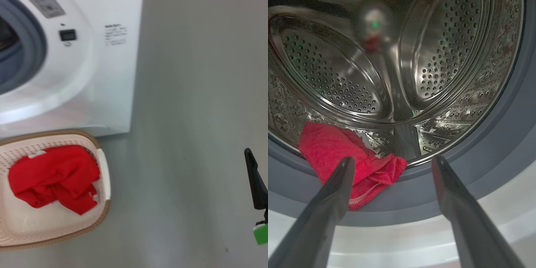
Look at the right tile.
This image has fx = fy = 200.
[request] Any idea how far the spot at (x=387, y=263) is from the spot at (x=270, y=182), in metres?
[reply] It comes to 0.183 metres.
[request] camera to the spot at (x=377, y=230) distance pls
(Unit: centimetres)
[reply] It's 23.3 centimetres away.
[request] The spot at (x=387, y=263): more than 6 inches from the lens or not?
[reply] Yes.
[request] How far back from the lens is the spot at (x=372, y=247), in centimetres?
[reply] That's 25.3 centimetres.
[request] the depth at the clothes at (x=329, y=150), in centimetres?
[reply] I'd estimate 23.2 centimetres.
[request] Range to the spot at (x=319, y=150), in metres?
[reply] It's 0.235 metres away.
